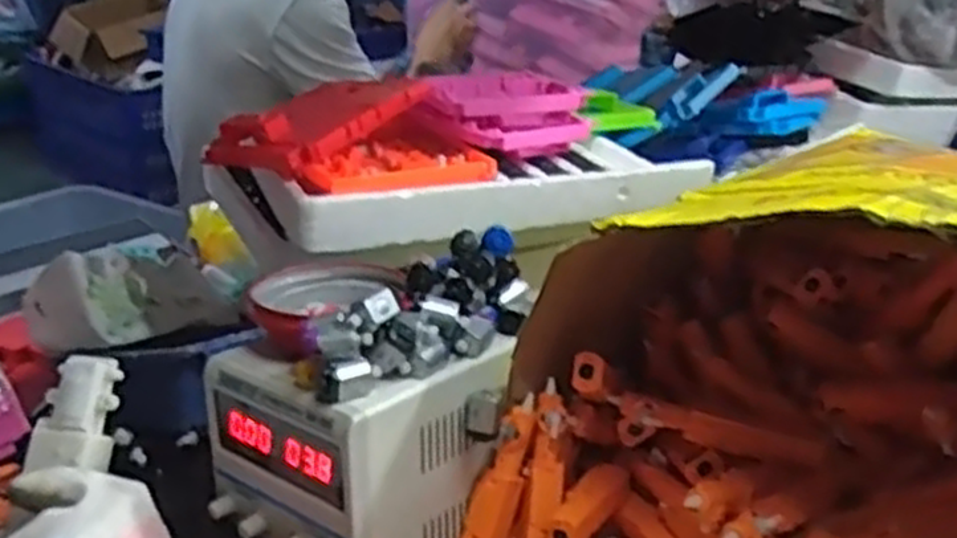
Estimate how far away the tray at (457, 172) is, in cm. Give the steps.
Opposite edges: (273, 216), (710, 162)
Physical size ≈ 36.3 cm
Size in pixels = sqrt((710 - 273)^2 + (216 - 162)^2) = 440 px
Focal length ≈ 960 px
Distance = focal length * physical size / size in pixels = 960 * 36.3 / 440 = 79.2 cm
